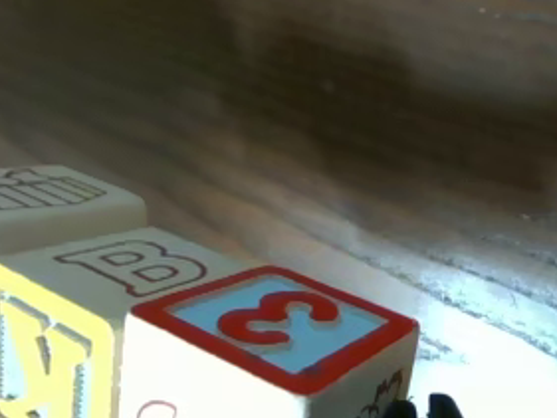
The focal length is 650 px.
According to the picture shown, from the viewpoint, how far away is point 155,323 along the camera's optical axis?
93 millimetres

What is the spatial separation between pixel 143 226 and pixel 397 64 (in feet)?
0.227

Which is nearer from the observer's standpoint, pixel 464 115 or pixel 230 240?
pixel 464 115

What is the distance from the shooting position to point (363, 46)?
0.159 metres

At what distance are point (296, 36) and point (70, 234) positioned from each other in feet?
0.258

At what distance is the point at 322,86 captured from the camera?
0.549 ft

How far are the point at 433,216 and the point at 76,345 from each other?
0.087 meters

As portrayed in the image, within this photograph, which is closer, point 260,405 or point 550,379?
point 260,405

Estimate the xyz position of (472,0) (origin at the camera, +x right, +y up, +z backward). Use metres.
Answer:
(0.044, 0.048, -0.141)

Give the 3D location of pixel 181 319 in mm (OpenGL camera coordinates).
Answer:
(-13, -16, -95)

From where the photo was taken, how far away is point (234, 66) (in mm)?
183

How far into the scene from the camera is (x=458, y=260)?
15.0cm

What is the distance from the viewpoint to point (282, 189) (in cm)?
17.8

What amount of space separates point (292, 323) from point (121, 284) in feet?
0.095

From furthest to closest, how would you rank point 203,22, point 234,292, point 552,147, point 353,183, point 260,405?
point 203,22 → point 353,183 → point 552,147 → point 234,292 → point 260,405

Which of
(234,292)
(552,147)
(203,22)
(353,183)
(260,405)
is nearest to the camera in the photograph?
(260,405)

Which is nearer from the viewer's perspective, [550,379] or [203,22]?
[550,379]

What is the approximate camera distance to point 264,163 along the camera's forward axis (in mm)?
181

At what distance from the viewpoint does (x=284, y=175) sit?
17.7cm

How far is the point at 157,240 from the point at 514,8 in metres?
0.090

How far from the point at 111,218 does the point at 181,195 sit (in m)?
0.068

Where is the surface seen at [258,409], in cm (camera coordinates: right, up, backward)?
(-0.2, -2.5, -8.1)

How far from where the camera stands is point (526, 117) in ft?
0.447
